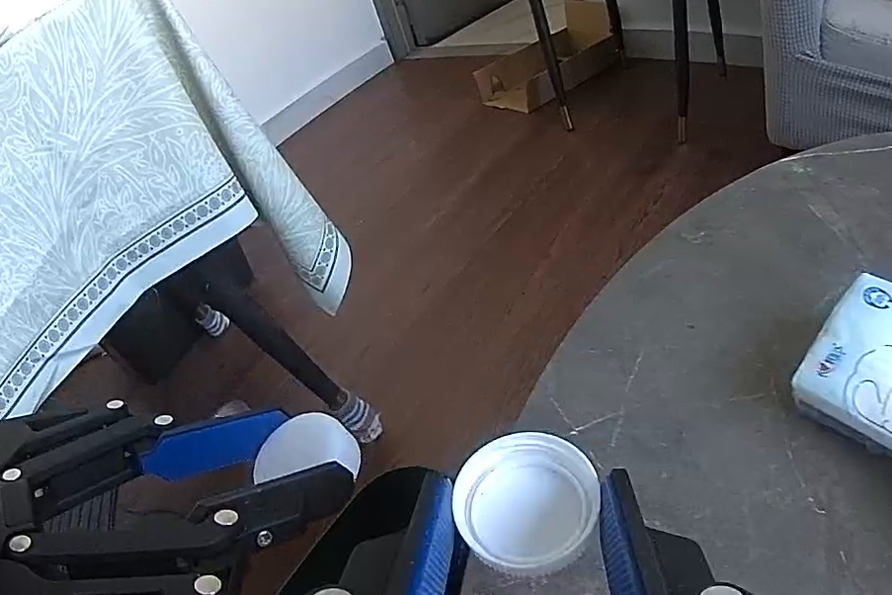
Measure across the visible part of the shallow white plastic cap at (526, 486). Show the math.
True size ≈ 3.2 cm
Opposite edges: (522, 576), (530, 431)
Size in pixels = √((530 − 522)² + (576 − 431)²) = 145 px
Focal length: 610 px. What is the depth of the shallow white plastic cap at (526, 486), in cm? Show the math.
Distance from the camera = focal length × true size / size in pixels = 610 × 3.2 / 145 = 13.5 cm
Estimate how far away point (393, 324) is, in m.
1.072
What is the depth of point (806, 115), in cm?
92.6
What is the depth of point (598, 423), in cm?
19.9
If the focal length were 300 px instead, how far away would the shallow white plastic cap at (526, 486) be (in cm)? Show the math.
Distance from the camera = focal length × true size / size in pixels = 300 × 3.2 / 145 = 6.6 cm
